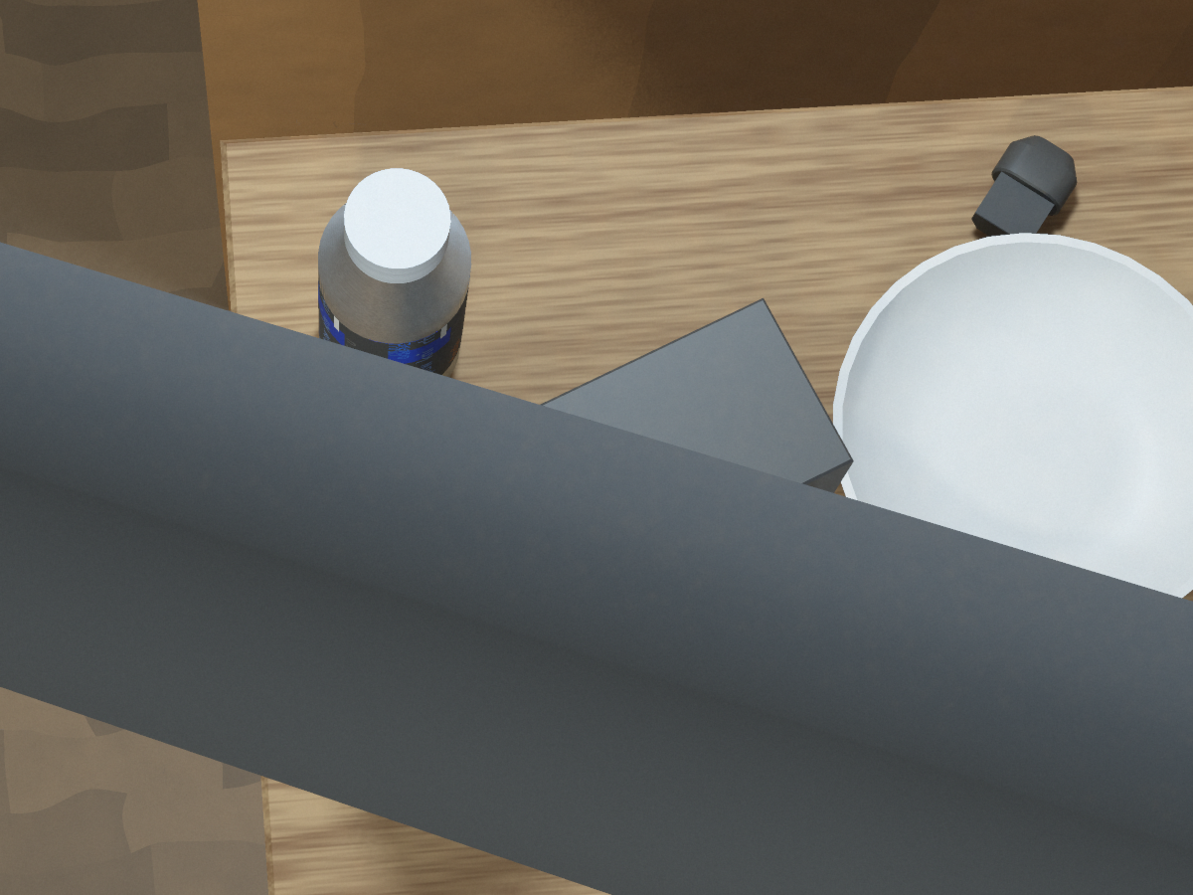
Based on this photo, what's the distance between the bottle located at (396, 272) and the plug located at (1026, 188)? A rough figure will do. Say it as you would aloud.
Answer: twenty-four centimetres
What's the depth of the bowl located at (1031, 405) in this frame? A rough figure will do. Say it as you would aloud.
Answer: ninety-seven centimetres
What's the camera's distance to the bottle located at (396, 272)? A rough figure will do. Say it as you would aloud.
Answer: eighty-five centimetres
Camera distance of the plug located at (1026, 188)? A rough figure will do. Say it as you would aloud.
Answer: ninety-eight centimetres
